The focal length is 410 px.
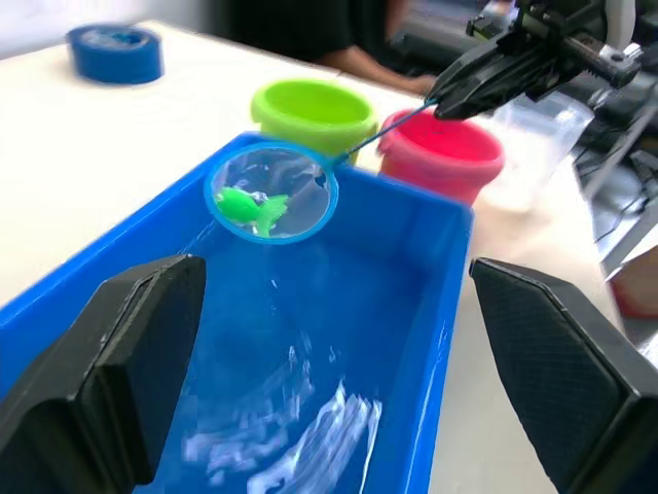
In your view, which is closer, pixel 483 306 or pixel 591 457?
pixel 591 457

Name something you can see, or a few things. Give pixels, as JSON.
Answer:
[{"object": "green fish", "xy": [252, 204]}]

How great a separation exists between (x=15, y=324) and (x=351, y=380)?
170 millimetres

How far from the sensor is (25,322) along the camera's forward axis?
0.179m

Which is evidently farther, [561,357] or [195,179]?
[195,179]

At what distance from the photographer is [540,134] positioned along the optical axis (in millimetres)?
382

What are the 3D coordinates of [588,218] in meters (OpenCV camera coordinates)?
(0.312, -0.033, 0.474)

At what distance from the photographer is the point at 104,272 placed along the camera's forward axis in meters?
0.215

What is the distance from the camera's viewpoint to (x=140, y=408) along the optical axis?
62mm

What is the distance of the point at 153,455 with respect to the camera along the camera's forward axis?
66mm

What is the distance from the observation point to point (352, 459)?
0.679 feet

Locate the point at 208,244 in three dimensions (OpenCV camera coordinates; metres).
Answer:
(-0.086, -0.001, 0.292)

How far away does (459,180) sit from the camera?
304 mm

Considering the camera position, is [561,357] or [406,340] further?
[406,340]

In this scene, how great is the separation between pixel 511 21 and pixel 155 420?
0.279m

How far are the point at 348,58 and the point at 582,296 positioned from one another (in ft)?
3.308

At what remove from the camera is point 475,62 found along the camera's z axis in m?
0.244

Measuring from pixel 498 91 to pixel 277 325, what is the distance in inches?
7.82
